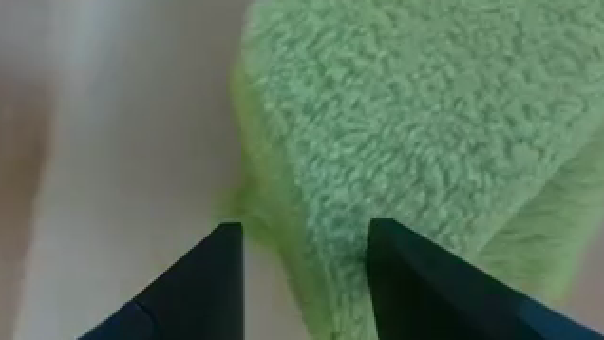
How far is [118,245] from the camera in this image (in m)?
0.137

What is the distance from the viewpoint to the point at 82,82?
12.6 centimetres

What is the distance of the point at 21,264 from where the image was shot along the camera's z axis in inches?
5.22

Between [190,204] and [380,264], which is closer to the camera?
[380,264]

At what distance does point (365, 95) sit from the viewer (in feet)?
0.389

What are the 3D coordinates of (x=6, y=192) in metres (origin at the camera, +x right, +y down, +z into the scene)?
(-0.064, 0.005, 0.128)

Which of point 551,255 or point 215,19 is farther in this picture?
point 551,255

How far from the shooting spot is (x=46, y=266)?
0.134 m

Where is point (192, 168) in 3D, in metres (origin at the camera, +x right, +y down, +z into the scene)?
(-0.025, -0.001, 0.137)

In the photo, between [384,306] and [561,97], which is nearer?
[384,306]

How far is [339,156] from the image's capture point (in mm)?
118

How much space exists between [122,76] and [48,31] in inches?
0.70

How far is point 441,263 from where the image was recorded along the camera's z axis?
0.088 m

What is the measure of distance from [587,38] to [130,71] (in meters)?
0.094

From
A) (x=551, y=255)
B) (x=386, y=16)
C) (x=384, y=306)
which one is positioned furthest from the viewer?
(x=551, y=255)

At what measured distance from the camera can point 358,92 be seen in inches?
4.65

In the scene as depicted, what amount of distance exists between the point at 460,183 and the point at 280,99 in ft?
0.126

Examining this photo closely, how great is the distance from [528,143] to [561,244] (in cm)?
4.4

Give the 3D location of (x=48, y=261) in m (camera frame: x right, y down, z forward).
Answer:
(-0.057, 0.020, 0.134)

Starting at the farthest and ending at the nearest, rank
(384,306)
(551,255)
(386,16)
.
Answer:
1. (551,255)
2. (386,16)
3. (384,306)

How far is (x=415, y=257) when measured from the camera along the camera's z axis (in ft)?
0.297

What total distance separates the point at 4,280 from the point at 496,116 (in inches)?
4.33
